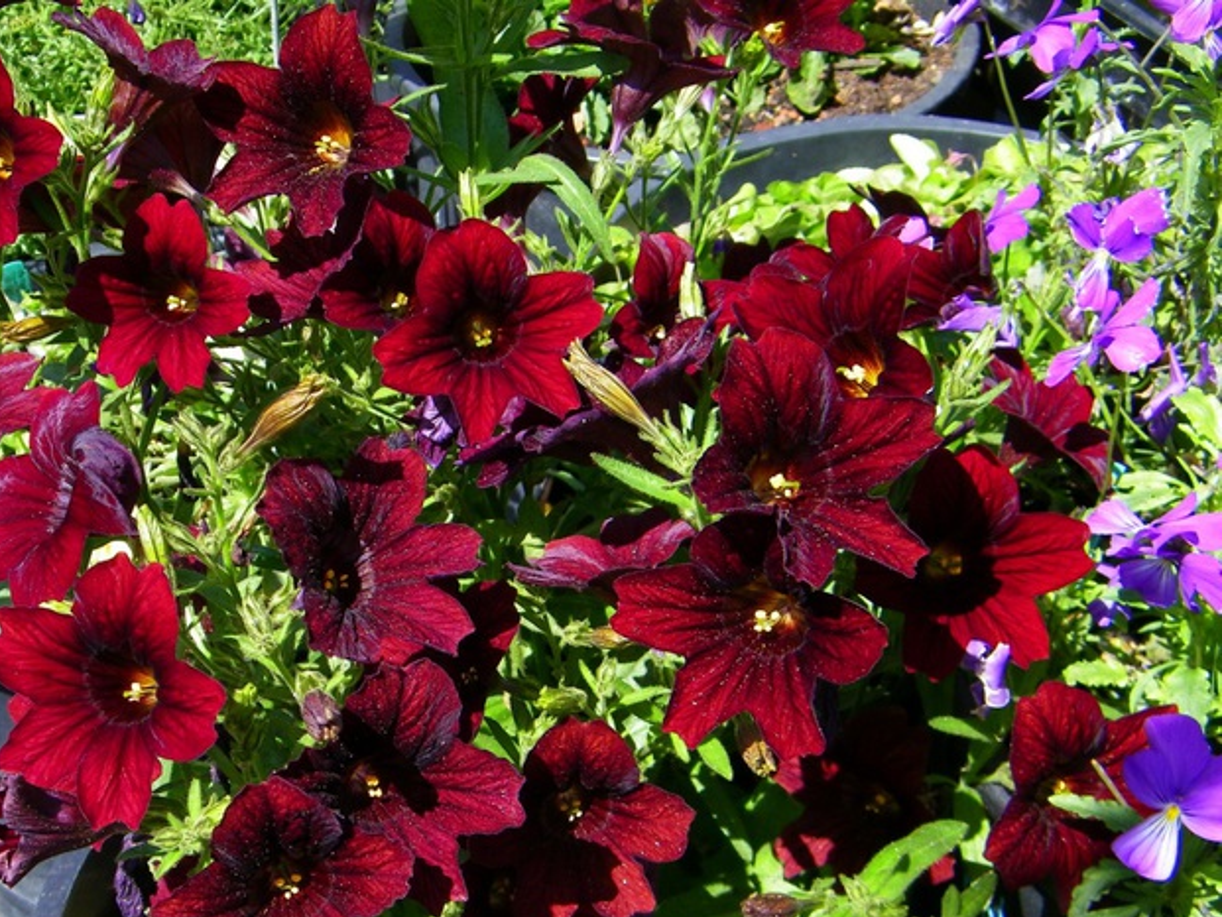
the purple viola flower located at (1110, 327) grasp width ... 2.7 centimeters.
farther from viewpoint the dark red flower located at (746, 636) vs the lavender flower located at (1120, 225) ... The lavender flower.
camera-to-purple viola flower located at (1110, 327) distance ... 60.7 centimeters.
the dark red flower located at (746, 636) span across ... 5.6 centimeters.
the burgundy salpiglossis flower located at (101, 691) width, estimated ... 5.6 centimeters.
